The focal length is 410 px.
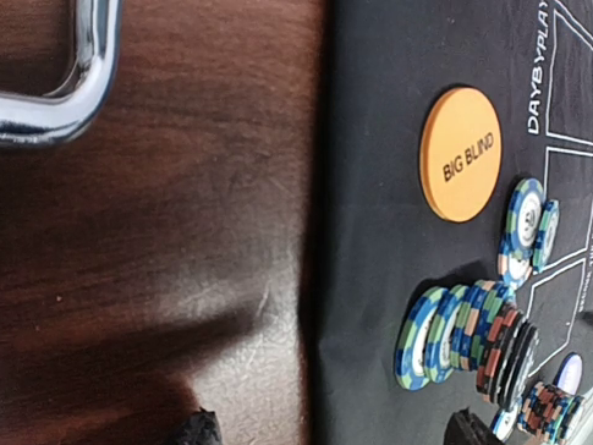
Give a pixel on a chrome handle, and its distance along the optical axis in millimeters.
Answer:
(94, 71), 66 millimeters

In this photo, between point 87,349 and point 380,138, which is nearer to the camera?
point 87,349

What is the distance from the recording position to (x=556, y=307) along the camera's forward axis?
23.0cm

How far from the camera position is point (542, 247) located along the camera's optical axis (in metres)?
0.179

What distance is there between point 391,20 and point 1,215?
0.364 feet

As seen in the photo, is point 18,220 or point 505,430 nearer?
point 18,220

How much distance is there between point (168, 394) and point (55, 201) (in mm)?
54

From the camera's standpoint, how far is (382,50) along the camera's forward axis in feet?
0.353

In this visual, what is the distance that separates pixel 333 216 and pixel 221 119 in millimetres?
39

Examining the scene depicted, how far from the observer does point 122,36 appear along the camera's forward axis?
0.249ft

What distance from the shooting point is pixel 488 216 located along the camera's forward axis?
158 millimetres

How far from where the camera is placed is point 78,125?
6.5cm

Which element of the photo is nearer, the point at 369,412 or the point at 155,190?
the point at 155,190

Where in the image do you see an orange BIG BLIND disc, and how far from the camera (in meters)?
(459,155), 0.133 meters

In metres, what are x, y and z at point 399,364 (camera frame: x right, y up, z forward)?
(0.034, -0.048, 0.131)

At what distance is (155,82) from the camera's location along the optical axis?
0.269 feet

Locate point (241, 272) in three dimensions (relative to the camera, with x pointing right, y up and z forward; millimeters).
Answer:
(-14, -12, 102)

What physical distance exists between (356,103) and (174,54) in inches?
1.93

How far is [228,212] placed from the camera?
9.7 centimetres
